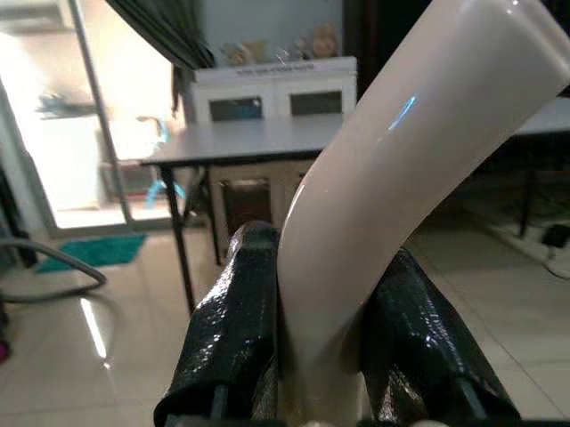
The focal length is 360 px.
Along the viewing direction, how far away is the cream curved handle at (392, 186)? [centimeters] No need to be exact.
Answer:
6 cm
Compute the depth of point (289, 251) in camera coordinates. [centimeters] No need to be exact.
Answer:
7 cm
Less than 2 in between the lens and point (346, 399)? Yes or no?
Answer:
no
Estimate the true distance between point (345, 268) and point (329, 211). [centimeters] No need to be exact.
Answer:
1 cm
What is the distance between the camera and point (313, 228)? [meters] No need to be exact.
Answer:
0.06 m
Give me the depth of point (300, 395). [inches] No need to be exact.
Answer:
3 in
